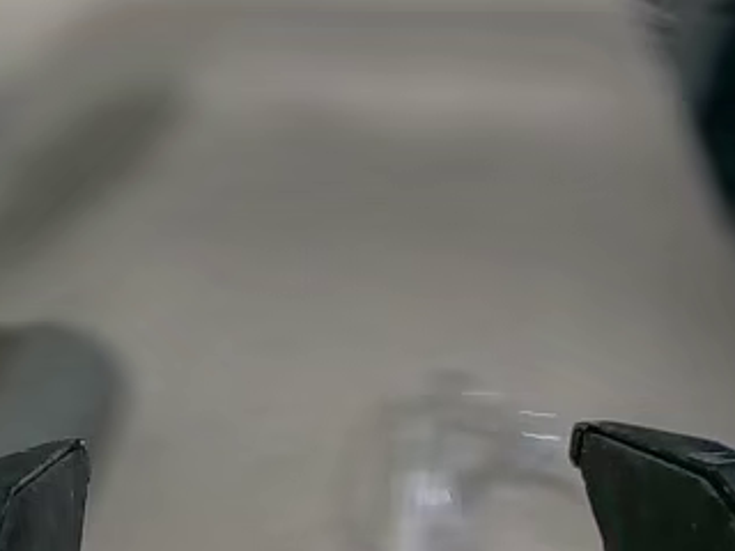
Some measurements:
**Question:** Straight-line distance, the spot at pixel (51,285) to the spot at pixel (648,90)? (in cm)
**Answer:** About 20.3 cm apart.

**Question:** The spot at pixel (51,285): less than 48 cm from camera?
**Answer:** yes

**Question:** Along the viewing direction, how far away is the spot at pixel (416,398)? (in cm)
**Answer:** It's 20.9 cm away.

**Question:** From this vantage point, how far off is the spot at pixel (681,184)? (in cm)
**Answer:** Roughly 27.8 cm.

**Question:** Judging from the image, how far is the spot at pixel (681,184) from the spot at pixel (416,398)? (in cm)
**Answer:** My estimate is 11.6 cm.

